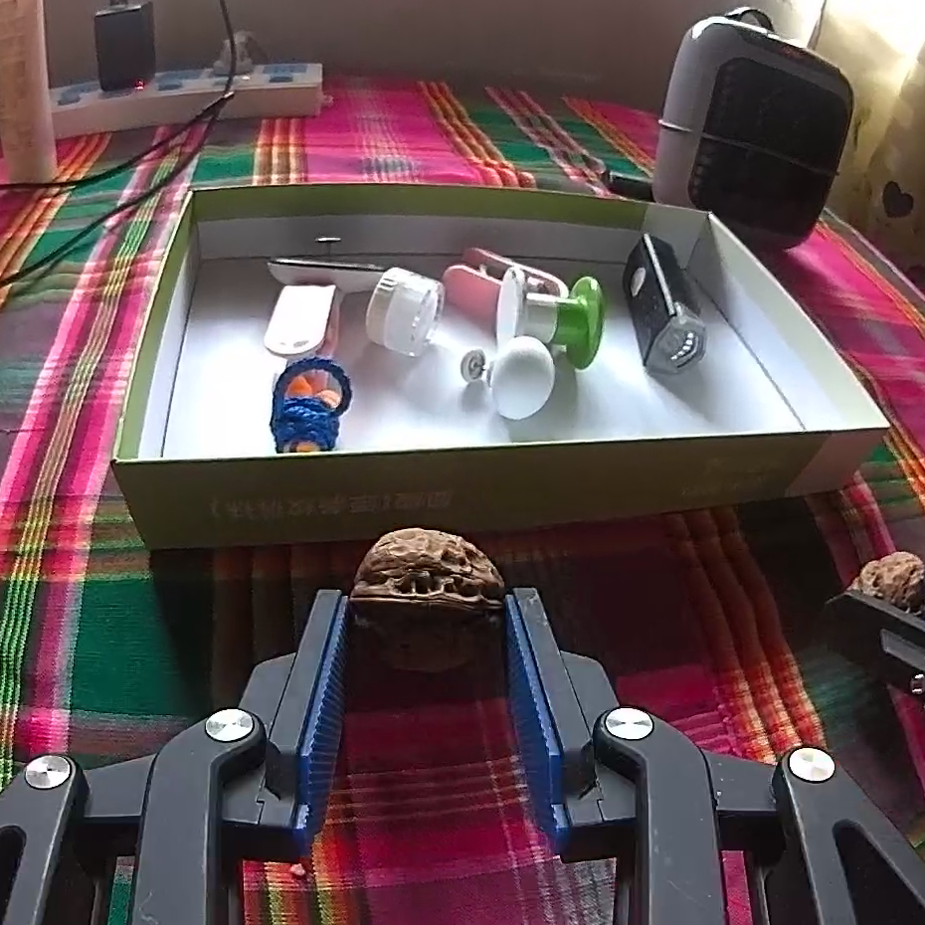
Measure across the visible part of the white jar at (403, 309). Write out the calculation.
True size ~ 2.7 cm
Opposite edges: (390, 351), (416, 273)
Size in the image = sqrt((416 - 390)**2 + (351 - 273)**2) = 82 px
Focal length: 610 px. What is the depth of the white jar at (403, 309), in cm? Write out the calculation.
Distance from the camera = focal length * true size / size in the image = 610 * 2.7 / 82 = 20.1 cm
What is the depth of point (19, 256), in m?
0.24
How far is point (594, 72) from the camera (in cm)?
54.1
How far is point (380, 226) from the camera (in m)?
0.24
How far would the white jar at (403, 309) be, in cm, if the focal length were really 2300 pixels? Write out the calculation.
Distance from the camera = focal length * true size / size in the image = 2300 * 2.7 / 82 = 75.7 cm
